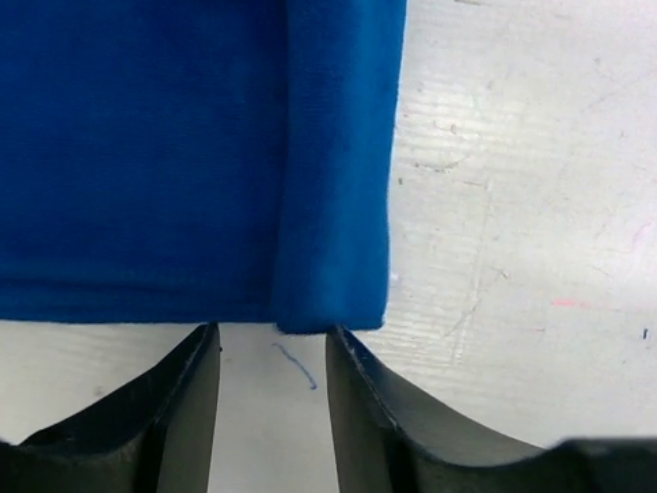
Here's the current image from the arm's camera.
The approach depth from the fingertips to the blue towel located at <90, 131> is about 3 inches.
To bring the tool in line with the blue towel located at <90, 131>, nudge it left.
